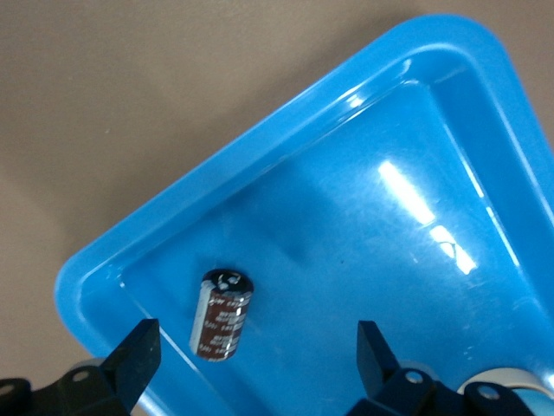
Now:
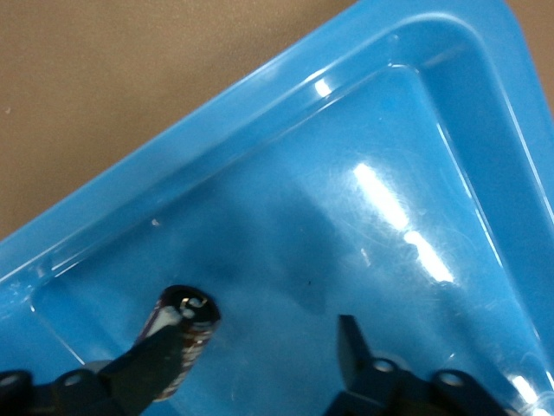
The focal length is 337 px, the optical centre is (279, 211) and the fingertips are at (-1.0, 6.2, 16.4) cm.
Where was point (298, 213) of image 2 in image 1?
[330, 204]
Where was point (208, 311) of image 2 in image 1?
[242, 285]
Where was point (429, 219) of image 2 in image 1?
[443, 206]
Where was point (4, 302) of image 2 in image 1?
[104, 277]
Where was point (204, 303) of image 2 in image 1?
[239, 279]
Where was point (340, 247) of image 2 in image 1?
[366, 231]
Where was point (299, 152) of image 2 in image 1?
[332, 154]
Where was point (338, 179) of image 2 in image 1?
[364, 175]
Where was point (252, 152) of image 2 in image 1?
[295, 154]
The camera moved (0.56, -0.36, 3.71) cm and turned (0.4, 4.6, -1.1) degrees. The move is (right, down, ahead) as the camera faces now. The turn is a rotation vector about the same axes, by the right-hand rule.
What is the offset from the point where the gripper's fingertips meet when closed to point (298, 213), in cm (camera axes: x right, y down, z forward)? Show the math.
Same point in image 1: (330, 204)
Lens distortion: small
With the camera's turn undone = (330, 204) rotated by (-0.4, -4.6, 1.1) degrees = (303, 207)
Parallax in y = 207 - 213 = -6 px, too small to triangulate
Depth by eye: about 15.7 cm
Right of the camera = (x - centre x) * depth / focal length = (298 - 279) * 15.7 / 337 = 0.9 cm
Down from the camera = (y - centre y) * depth / focal length = (213 - 211) * 15.7 / 337 = 0.1 cm
Offset = (right, down, depth) - fingertips = (0.9, 0.1, 15.7) - (-1.0, 6.2, 16.4) = (1.9, -6.1, -0.7) cm
Is that point where the fingertips would close? no
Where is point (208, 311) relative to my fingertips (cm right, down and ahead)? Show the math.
Same point in image 1: (242, 285)
Lens distortion: small
With the camera's turn undone = (242, 285) rotated by (-0.4, -4.6, 1.1) degrees = (213, 287)
Parallax in y = 287 - 311 = -24 px
Pixels from centre = 287 - 211 = 76 px
Depth = (focal length * move down - pixels from centre * move ahead) / parallax = (337 * (-0.36) - 76 * 3.71) / (-24) = (-121.32 - 281.96) / (-24) = -403.28 / (-24) = 16.8 cm
Right of the camera = (x - centre x) * depth / focal length = (208 - 279) * 16.8 / 337 = -3.5 cm
Down from the camera = (y - centre y) * depth / focal length = (311 - 211) * 16.8 / 337 = 5.0 cm
Offset = (right, down, depth) - fingertips = (-3.5, 5.0, 16.8) - (-1.0, 6.2, 16.4) = (-2.5, -1.2, 0.4) cm
Is that point where the fingertips would close? maybe
